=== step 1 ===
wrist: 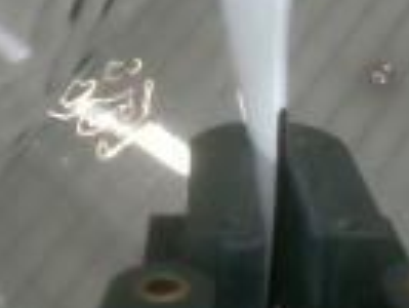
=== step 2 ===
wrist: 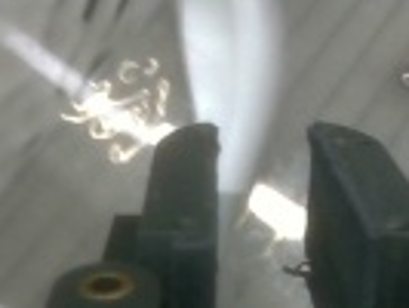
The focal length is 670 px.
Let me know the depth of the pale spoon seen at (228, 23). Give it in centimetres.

Around 18.5 cm

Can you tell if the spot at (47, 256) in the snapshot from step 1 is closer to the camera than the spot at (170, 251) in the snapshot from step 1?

No

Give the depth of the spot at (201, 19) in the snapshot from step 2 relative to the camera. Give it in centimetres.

Around 18.6 cm

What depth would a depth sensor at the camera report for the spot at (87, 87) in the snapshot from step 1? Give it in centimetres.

Around 20.1 cm

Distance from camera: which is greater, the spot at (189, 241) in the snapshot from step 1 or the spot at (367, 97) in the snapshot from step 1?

The spot at (367, 97) in the snapshot from step 1

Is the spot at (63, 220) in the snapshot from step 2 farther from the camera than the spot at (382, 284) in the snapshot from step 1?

Yes

